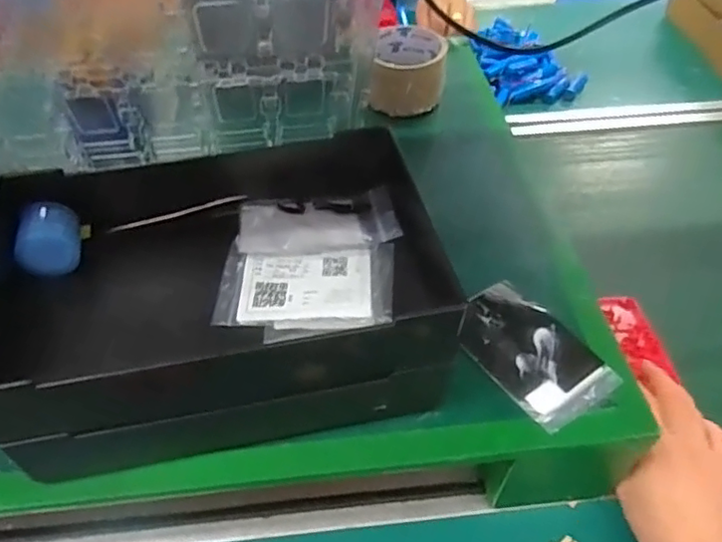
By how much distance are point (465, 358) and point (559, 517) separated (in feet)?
0.493

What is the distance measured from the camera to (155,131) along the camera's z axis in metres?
0.384

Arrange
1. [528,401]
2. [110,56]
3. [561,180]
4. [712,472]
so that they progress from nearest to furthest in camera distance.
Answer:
[110,56], [528,401], [712,472], [561,180]

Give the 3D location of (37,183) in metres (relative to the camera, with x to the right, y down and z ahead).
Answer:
(-0.202, -0.055, 0.369)

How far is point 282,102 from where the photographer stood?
38.0 centimetres

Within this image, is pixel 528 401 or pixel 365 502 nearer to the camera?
pixel 528 401

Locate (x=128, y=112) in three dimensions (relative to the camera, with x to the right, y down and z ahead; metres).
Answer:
(-0.143, -0.098, 0.365)

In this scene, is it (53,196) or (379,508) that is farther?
(379,508)

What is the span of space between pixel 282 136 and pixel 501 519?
321 mm

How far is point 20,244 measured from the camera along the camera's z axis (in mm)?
355

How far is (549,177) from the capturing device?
770mm

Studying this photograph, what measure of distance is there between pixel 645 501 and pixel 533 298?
15.9 centimetres

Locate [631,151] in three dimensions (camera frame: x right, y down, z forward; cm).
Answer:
(33.5, -14.7, 76.1)

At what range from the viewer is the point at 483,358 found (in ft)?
1.360

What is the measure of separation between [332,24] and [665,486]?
377 millimetres

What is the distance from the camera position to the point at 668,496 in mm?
424

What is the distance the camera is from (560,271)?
0.465m

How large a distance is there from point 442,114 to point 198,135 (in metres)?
0.298

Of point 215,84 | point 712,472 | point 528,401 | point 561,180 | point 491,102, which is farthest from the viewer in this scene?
point 561,180

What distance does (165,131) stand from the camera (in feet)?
1.267

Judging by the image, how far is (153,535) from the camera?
1.429 feet

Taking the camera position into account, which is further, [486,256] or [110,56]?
[486,256]

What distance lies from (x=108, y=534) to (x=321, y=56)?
1.206 feet
